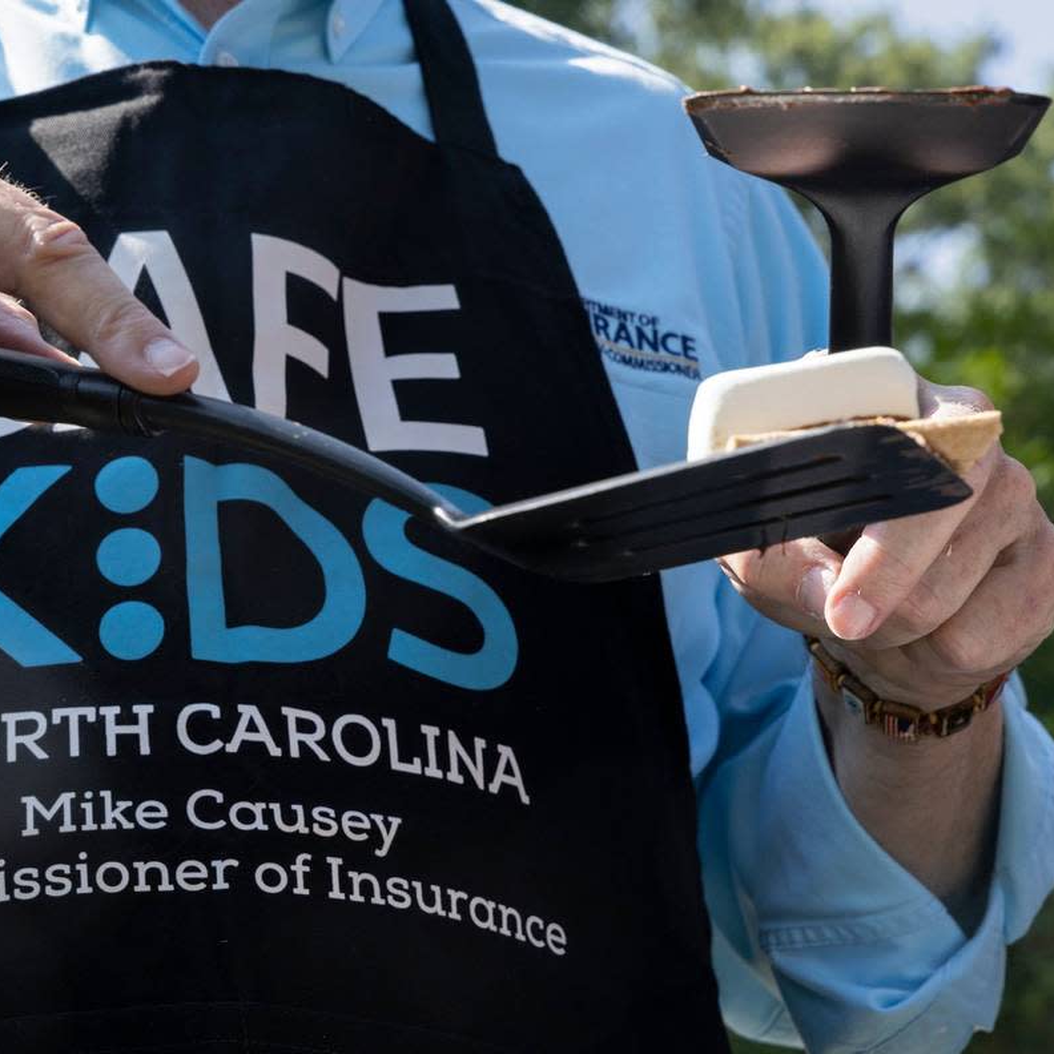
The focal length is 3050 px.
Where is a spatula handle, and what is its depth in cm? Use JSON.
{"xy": [185, 419], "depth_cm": 75.8}
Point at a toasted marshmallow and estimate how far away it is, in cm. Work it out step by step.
Pixel: (801, 395)
Endpoints: (692, 417), (913, 375)
Apparent size = √((913 - 692)² + (417 - 375)²) = 225 px
Physical size ≈ 5.6 cm
Depth = focal length · physical size / apparent size = 3050 · 5.6 / 225 = 75.9 cm
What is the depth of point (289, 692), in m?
0.882
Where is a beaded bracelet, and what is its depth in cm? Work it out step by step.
Pixel: (901, 712)
Endpoints: (823, 678), (973, 720)
Apparent size = √((973 - 823)² + (720 - 678)²) = 156 px
Physical size ≈ 4.7 cm
Depth = focal length · physical size / apparent size = 3050 · 4.7 / 156 = 91.9 cm
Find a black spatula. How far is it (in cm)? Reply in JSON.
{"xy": [555, 519], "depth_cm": 74.1}
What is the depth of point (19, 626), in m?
0.879
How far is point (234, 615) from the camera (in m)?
0.892
